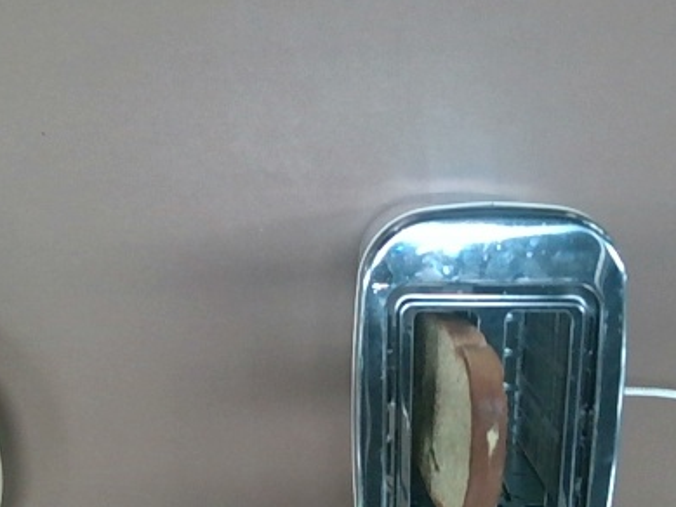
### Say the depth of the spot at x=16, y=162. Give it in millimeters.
564

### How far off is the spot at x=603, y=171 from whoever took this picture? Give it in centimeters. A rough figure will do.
55

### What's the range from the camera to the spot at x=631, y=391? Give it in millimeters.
558

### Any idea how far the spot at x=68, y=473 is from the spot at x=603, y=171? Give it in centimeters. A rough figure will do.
53

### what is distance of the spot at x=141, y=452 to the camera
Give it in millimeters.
584

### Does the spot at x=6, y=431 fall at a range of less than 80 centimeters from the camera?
Yes.

